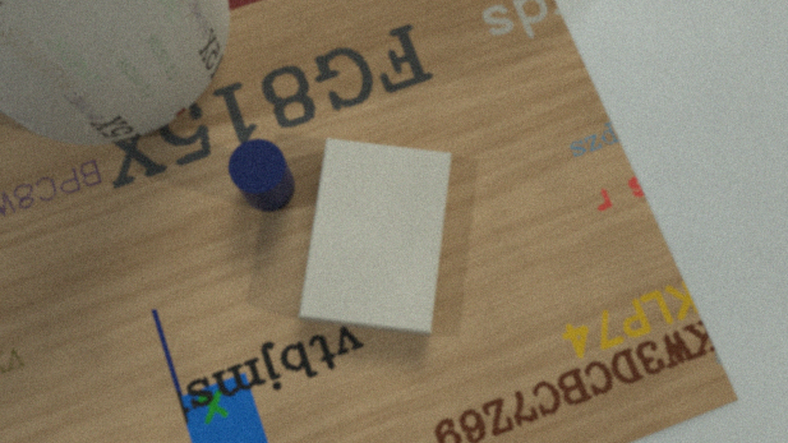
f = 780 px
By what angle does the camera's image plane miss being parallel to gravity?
76°.
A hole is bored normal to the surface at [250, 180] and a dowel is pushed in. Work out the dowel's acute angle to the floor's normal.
0°.
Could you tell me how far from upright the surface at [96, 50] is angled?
2°.
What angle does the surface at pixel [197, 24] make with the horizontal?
88°.
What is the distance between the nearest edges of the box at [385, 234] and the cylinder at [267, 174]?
1.1 cm.
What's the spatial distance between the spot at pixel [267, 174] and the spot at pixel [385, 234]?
4.9 cm.
